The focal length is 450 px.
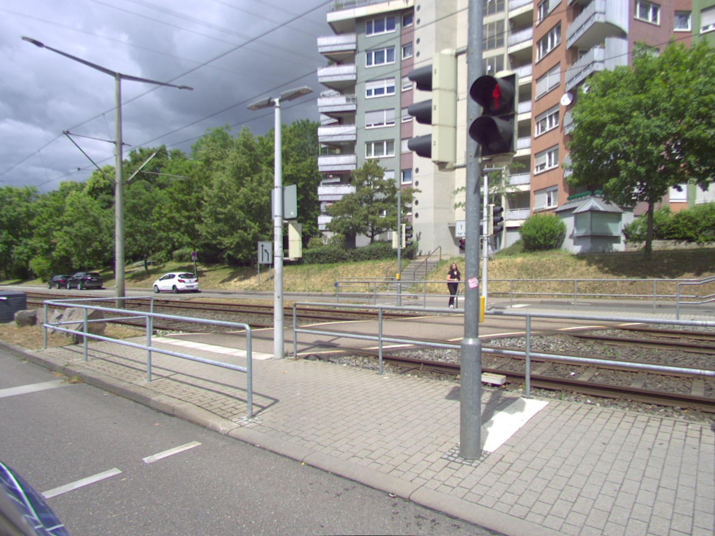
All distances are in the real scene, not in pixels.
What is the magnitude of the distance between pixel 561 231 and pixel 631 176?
1099 cm

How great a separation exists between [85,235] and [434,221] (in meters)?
36.9

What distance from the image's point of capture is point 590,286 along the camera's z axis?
18396 mm

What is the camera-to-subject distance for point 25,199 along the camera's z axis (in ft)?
240

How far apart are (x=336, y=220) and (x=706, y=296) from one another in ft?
87.9

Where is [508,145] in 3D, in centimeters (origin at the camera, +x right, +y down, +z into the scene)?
(106, -83, 307)

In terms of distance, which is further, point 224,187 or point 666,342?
point 224,187

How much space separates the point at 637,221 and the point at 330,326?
22785 millimetres

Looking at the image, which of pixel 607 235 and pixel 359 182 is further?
pixel 359 182

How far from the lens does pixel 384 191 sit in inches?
1411

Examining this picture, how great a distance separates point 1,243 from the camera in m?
69.4

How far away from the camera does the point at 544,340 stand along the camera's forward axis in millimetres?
8310

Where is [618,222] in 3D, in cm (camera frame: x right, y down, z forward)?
(1528, -260, 2557)

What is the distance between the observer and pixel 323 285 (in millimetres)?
27758

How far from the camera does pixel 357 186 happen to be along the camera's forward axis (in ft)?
117

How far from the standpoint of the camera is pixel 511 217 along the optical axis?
118 feet

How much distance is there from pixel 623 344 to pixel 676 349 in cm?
84

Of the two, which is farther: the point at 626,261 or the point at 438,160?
the point at 626,261

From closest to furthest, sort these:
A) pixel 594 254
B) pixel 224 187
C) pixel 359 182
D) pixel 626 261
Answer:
1. pixel 626 261
2. pixel 594 254
3. pixel 224 187
4. pixel 359 182

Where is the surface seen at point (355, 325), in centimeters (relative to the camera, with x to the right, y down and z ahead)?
(-5, 133, 1061)

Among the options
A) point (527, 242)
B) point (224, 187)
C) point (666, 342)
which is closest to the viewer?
point (666, 342)

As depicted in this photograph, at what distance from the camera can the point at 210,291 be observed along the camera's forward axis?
3374 centimetres

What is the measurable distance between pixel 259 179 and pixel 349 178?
1104 centimetres
